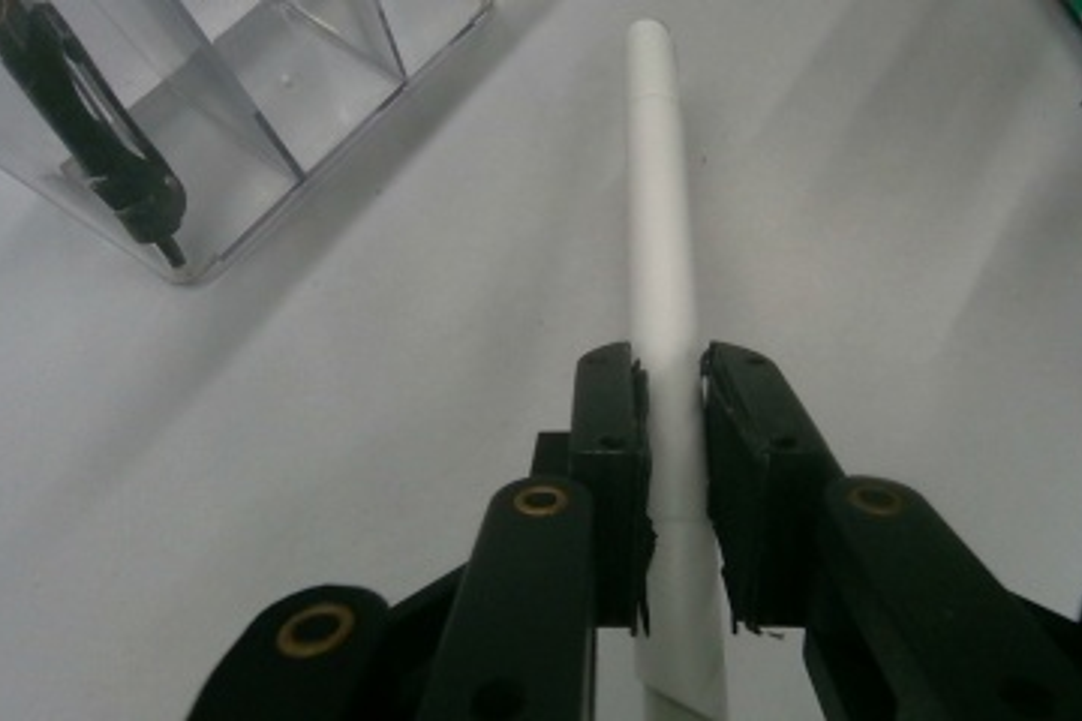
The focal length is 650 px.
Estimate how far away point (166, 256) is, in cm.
16.1
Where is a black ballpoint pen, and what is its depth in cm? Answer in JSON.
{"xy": [25, 31], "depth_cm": 12.5}
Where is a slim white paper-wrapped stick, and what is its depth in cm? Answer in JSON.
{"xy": [680, 653], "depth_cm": 8.2}
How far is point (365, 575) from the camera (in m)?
0.149
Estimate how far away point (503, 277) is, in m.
0.173
